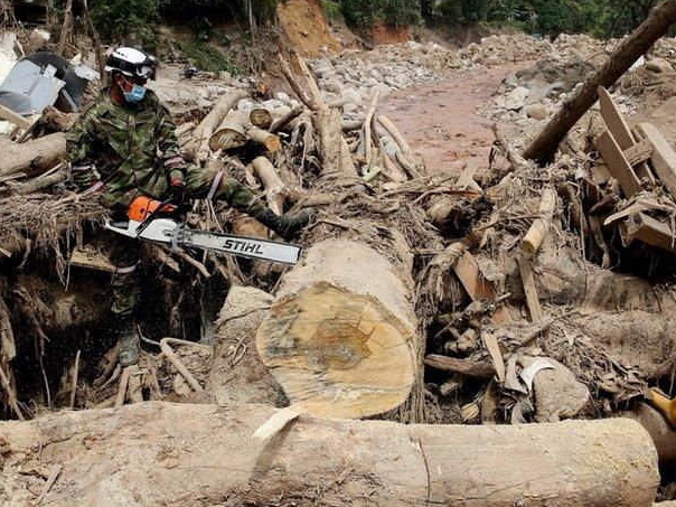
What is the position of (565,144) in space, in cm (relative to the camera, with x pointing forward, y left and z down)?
(632, -234, -111)

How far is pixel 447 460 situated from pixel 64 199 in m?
3.56

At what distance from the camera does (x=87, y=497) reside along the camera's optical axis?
99.6 inches

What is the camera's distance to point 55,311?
5.00m

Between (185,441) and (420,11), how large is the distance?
36.8m

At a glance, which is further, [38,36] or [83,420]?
[38,36]

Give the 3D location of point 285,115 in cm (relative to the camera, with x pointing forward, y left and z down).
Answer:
(693, 55, -149)

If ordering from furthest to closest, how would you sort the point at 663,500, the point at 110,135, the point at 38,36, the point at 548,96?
the point at 548,96 > the point at 38,36 > the point at 110,135 > the point at 663,500

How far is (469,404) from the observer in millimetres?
4083

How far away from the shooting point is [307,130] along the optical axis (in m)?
6.82

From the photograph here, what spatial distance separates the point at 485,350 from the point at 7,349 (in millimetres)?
3298

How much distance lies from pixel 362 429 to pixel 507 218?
238 cm

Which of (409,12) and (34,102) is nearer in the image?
(34,102)

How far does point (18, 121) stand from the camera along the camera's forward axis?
6509 mm

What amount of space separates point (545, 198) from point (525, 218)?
265 mm

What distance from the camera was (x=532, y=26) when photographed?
40.7 meters

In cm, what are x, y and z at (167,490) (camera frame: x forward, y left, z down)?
(261, 67, 94)

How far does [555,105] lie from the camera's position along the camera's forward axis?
16.7m

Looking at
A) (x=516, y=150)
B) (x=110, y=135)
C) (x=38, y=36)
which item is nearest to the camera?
(x=110, y=135)

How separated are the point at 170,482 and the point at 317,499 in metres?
0.60

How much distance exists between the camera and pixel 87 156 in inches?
198

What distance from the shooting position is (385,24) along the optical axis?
3369 centimetres

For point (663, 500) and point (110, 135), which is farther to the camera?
point (110, 135)
